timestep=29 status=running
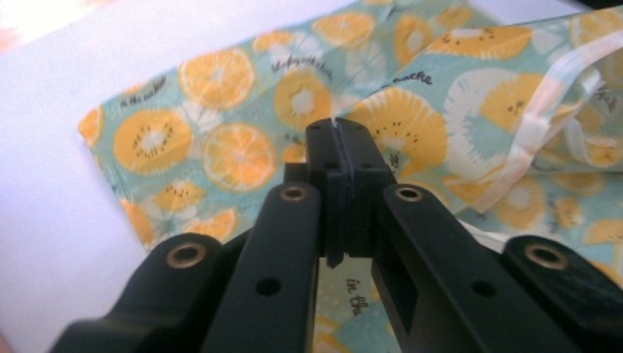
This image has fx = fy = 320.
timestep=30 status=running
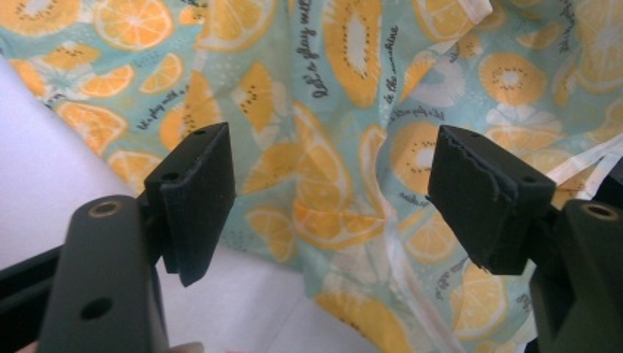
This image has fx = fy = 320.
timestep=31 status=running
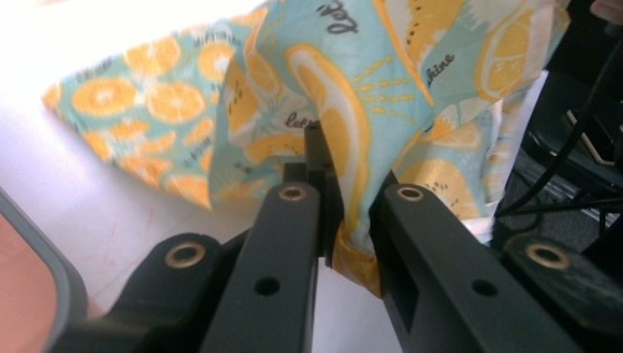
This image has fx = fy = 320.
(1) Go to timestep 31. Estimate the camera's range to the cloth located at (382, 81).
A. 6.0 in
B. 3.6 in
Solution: B.
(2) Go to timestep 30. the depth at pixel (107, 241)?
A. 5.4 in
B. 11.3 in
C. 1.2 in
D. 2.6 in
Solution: D.
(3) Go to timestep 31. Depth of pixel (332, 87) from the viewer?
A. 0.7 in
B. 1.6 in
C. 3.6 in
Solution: C.
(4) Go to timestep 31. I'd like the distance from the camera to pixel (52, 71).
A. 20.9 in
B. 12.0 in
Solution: B.
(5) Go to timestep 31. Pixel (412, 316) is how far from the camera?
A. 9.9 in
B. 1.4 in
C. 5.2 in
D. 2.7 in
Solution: D.
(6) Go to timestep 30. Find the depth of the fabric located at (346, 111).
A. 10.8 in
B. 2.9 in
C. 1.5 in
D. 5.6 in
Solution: D.
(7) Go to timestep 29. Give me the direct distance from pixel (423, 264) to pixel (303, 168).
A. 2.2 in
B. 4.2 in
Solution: A.
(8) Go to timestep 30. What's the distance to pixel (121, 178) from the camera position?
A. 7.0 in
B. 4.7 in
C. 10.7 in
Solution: A.
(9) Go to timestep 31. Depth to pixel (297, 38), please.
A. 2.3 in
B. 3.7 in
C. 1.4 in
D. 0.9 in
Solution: B.
